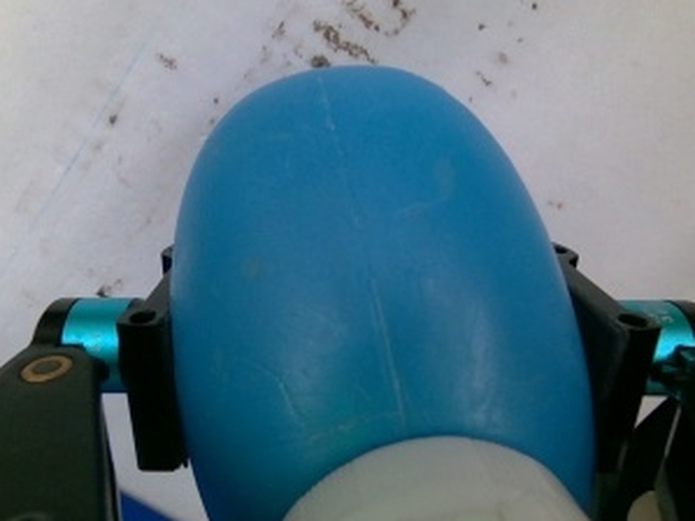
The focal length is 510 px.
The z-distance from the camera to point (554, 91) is 21.6 cm.
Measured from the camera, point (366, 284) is 7.1 cm away.
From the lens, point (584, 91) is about 21.7 cm away.
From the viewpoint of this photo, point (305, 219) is 7.6 cm away.
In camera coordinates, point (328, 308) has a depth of 7.0 cm.
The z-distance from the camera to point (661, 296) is 25.2 cm.
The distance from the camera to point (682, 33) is 21.4 cm.
